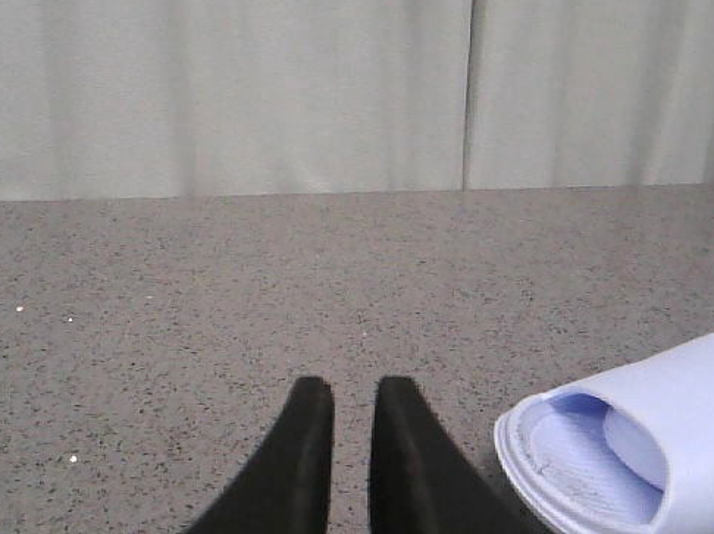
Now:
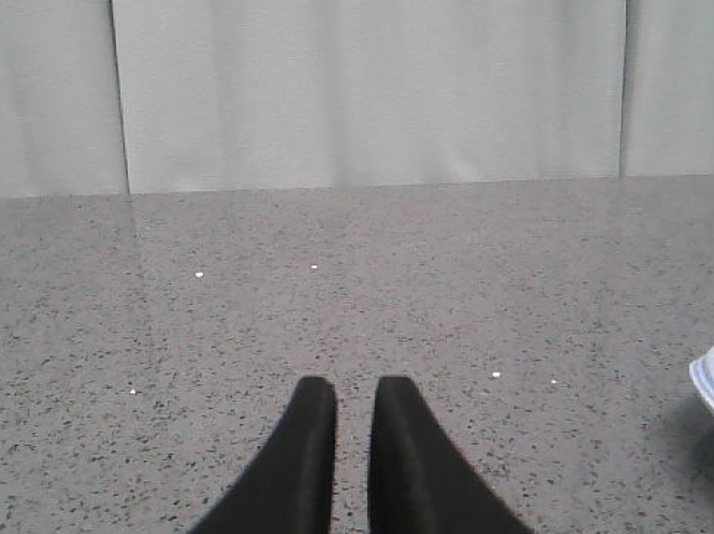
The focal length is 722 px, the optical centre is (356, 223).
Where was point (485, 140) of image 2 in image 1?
[335, 151]
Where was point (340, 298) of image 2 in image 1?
[173, 336]
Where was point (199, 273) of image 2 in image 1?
[19, 307]
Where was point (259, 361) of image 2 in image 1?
[77, 419]
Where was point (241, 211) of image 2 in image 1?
[75, 227]
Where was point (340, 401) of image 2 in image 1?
[159, 466]
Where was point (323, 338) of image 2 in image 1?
[151, 386]
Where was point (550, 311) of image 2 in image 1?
[382, 347]
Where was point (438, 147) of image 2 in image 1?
[289, 157]
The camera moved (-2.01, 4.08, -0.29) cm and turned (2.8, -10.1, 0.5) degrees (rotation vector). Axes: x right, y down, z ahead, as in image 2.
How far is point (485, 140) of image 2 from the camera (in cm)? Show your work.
Same point in image 1: (335, 151)
Lens distortion: small
Without the rotation = (335, 151) rotated by (-2.8, 10.1, -0.5) degrees = (462, 186)
Disparity in y = 186 - 140 = 46 px
Pixels from centre = 186 - 223 = -37 px
Depth = (focal length * move down - pixels from centre * move ahead) / disparity = (722 * 4.08 - (-37) * (-0.29)) / 46 = (2945.76 - 10.73) / 46 = 2935.03 / 46 = 63.8 cm
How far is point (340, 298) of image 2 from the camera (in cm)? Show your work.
Same point in image 1: (173, 336)
Lens distortion: small
Without the rotation = (173, 336) rotated by (-2.8, 10.1, -0.5) degrees = (304, 370)
Disparity in y = 370 - 298 = 72 px
Pixels from centre = 370 - 223 = 147 px
Depth = (focal length * move down - pixels from centre * move ahead) / disparity = (722 * 4.08 - 147 * (-0.29)) / 72 = (2945.76 - (-42.63)) / 72 = 2988.39 / 72 = 41.5 cm
